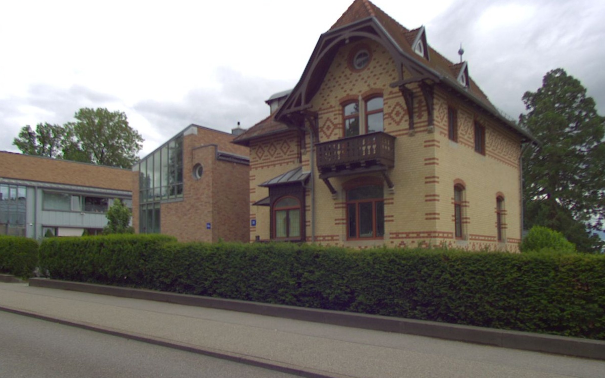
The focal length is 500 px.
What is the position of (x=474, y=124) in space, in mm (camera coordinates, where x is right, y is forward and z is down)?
(7032, 21597, -2557)

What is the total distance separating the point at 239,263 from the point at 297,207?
33.4 ft

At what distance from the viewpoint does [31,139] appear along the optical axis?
7136cm

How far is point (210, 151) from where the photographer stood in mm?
27096

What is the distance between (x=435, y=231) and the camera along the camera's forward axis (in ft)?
58.2

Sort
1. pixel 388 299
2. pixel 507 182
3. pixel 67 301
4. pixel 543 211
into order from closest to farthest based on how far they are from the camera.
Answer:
pixel 388 299 → pixel 67 301 → pixel 507 182 → pixel 543 211

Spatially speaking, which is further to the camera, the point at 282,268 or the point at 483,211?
the point at 483,211

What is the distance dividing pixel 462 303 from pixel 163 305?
684 cm

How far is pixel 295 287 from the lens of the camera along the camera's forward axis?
1030 cm

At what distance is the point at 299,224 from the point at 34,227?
29.7 meters

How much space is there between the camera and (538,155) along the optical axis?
189 ft

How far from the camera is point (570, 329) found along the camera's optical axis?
752 centimetres

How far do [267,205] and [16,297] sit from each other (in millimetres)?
12326

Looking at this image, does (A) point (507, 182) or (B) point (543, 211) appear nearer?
(A) point (507, 182)

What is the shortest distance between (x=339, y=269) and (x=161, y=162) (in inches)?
876

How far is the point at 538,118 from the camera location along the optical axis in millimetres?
60289

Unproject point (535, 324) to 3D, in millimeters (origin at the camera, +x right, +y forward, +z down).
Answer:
(3471, 7671, 1973)

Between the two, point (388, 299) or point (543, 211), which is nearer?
point (388, 299)

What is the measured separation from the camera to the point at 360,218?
24.0m

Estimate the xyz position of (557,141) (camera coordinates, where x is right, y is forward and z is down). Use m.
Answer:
(26.32, 54.97, -4.63)

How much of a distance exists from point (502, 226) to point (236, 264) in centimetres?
1673

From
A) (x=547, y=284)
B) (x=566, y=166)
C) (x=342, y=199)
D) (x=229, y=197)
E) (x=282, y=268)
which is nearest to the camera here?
(x=547, y=284)

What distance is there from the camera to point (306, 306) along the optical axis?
1015cm
